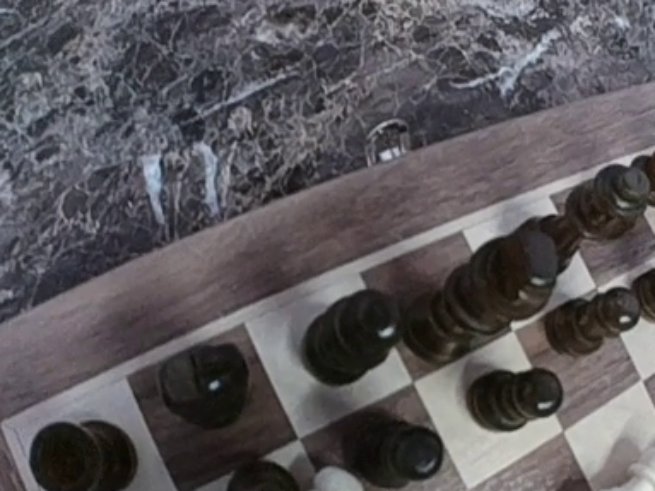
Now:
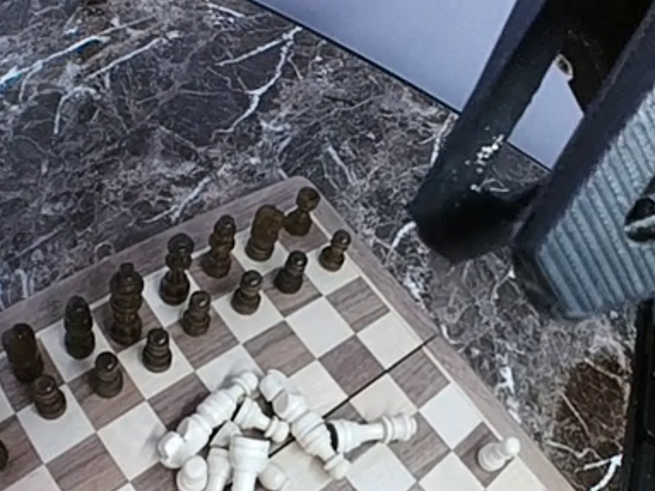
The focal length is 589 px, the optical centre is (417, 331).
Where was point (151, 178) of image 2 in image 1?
[462, 11]
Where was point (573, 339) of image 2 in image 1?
out of view
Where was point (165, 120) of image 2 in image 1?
out of view
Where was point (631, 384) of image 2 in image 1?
out of view
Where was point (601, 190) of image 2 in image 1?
out of view
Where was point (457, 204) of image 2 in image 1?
moved
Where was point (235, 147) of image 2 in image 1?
out of view
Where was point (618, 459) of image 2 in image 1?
out of view
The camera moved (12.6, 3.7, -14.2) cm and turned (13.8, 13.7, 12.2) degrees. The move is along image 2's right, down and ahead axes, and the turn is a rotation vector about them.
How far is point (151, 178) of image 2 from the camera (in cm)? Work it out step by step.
In image 1: (462, 11)
Lens distortion: too large to triangulate
Estimated depth ≈ 36.2 cm
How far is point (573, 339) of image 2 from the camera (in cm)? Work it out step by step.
In image 1: out of view, so can't triangulate
Estimated depth ≈ 45.6 cm
